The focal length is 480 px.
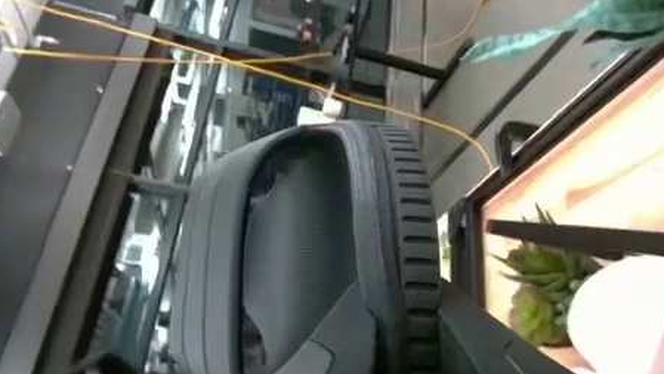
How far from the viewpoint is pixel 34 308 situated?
129.75 inches

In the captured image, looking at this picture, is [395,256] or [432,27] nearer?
[395,256]

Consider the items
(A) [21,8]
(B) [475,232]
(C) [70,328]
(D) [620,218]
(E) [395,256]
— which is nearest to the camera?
(E) [395,256]

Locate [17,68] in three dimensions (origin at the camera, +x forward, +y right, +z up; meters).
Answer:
(4.101, -2.584, 0.964)

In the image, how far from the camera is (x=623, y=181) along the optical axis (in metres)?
0.476

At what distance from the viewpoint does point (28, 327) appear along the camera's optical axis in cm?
321.8

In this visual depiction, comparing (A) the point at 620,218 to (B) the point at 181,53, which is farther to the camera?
(B) the point at 181,53

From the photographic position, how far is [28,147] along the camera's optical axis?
3.843 meters

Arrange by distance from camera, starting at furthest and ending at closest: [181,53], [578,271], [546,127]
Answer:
[181,53] → [546,127] → [578,271]

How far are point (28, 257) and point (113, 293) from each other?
0.614m

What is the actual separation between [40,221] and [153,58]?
1745 millimetres

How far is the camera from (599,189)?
0.509 m

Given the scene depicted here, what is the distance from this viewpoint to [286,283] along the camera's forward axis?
5.26 inches

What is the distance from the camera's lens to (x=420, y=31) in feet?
13.807

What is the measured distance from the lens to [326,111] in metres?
2.895

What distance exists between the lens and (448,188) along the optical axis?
10.193 ft

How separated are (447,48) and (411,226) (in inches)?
148.57

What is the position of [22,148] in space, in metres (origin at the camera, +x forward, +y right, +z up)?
(3.824, -2.390, 0.290)

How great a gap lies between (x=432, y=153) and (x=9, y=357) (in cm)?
317.5

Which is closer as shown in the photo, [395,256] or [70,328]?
[395,256]

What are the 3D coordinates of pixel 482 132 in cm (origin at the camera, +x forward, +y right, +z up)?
(281.5, 89.9, 32.1)

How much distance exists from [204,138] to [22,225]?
1552mm

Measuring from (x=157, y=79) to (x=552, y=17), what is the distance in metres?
3.407
